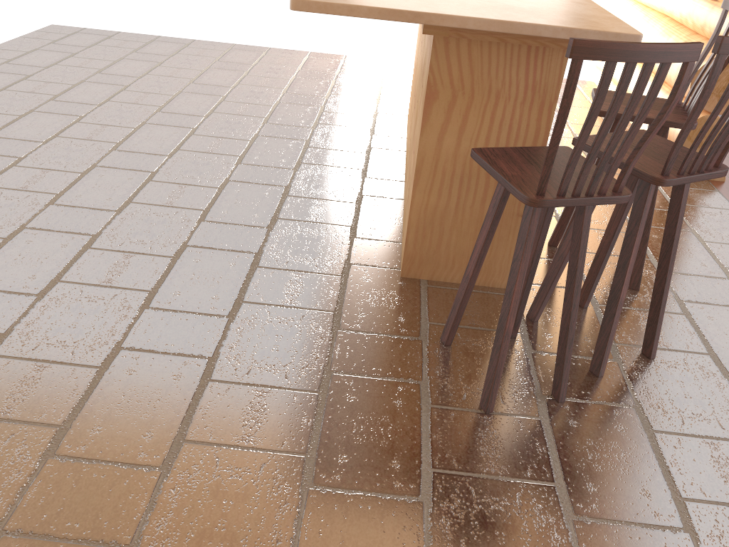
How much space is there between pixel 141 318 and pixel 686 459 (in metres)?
2.14

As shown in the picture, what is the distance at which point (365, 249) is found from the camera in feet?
10.7

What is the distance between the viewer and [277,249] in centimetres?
318

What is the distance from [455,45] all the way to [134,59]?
444 cm

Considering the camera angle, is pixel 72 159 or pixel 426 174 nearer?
pixel 426 174

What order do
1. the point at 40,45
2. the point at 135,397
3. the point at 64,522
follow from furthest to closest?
the point at 40,45, the point at 135,397, the point at 64,522

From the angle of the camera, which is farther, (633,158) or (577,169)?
(577,169)

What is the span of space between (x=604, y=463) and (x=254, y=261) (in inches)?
69.9

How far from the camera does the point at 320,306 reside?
110 inches

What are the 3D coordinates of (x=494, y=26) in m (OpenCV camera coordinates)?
(0.44, -0.83, 2.12)

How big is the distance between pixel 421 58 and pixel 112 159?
6.60 ft

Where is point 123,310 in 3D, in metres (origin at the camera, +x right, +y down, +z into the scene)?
(-1.01, 0.16, 2.65)

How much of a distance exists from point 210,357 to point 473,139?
1406 mm

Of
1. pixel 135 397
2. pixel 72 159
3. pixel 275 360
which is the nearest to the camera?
pixel 135 397

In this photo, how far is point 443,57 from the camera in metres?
2.51

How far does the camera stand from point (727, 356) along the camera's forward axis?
274cm

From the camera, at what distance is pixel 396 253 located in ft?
10.7

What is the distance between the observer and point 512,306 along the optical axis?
2.14 m

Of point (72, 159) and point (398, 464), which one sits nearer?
point (398, 464)

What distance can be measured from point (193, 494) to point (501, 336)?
44.3 inches

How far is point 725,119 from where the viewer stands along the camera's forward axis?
6.68 ft

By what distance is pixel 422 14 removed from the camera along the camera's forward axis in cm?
211

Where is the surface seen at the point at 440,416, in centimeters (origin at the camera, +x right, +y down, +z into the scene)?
(27, 51, 228)
